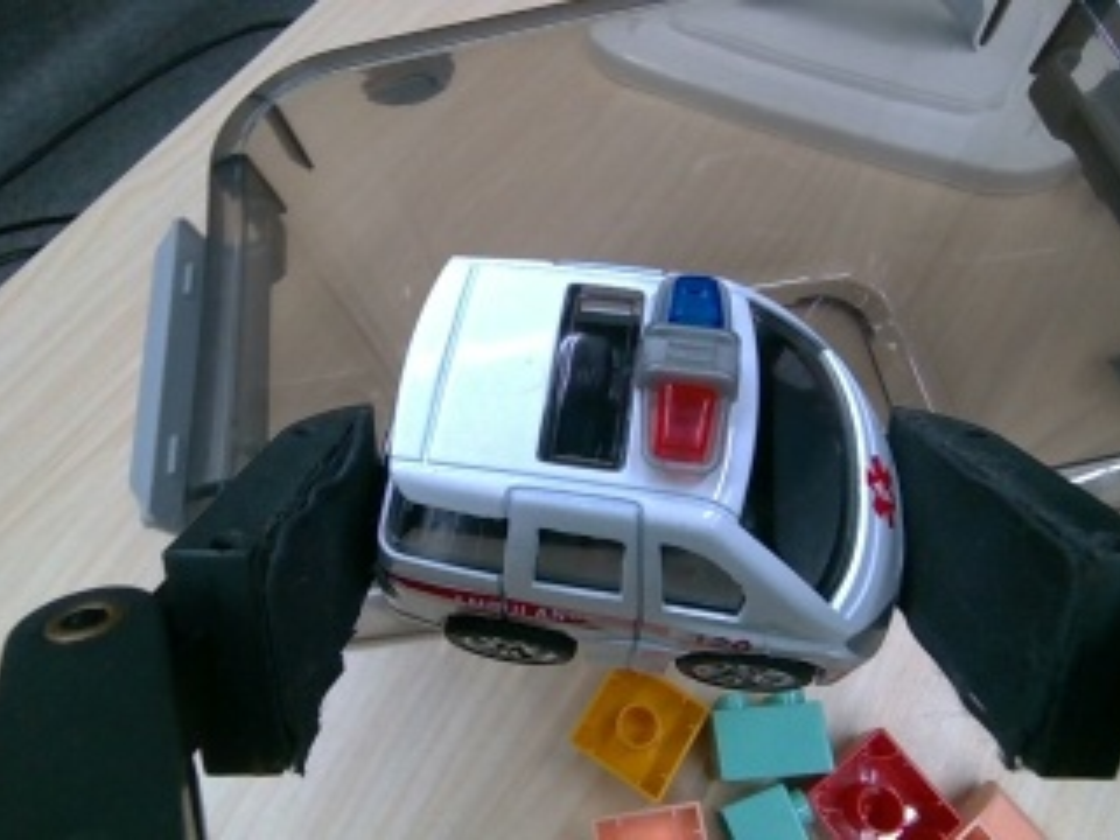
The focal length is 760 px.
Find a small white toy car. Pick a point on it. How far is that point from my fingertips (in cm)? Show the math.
Where the fingertips would meet: at (631, 471), depth ≈ 11.4 cm
Small white toy car: at (642, 509), depth ≈ 8.1 cm
Ahead = object depth - fingertip depth = 8.1 - 11.4 = -3.3 cm
Right of the fingertips ≈ -0.2 cm
Down from the fingertips ≈ 0.2 cm
Total distance = sqrt(ahead^2 + right^2 + down^2) = sqrt((-3.3)^2 + (-0.2)^2 + 0.2^2) = 3.3 cm
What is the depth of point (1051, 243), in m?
0.317
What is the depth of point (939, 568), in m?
0.087
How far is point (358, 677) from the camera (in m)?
0.264
